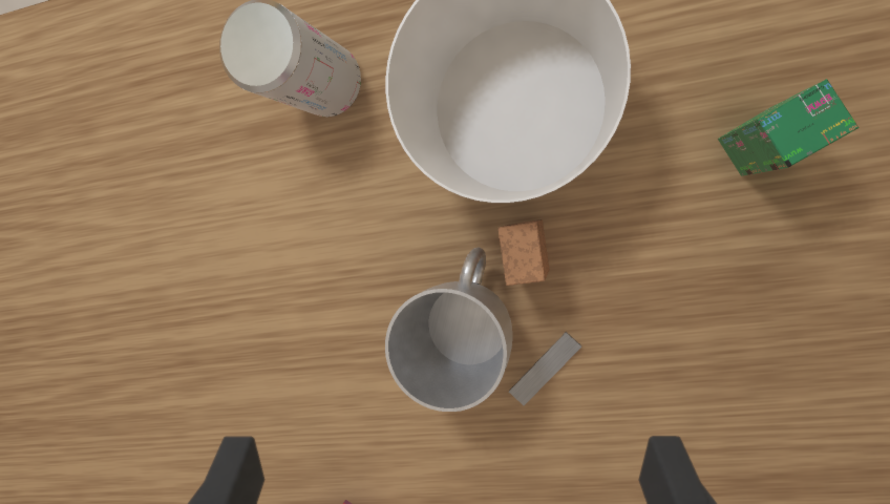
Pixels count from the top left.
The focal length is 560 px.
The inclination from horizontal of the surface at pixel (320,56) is 90°.
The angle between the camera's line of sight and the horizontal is 76°.
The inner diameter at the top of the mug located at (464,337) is 8.8 centimetres.
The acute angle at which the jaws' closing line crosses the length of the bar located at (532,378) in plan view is 49°.
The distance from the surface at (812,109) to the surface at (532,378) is 29.0 centimetres.
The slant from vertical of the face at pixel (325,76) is 0°.
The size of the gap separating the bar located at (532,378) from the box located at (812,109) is 18.8 centimetres.
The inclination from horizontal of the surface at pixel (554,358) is 0°.
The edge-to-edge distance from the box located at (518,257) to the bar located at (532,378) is 5.6 centimetres.
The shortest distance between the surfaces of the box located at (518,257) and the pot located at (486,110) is 1.8 centimetres.
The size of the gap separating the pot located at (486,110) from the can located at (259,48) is 6.3 centimetres.
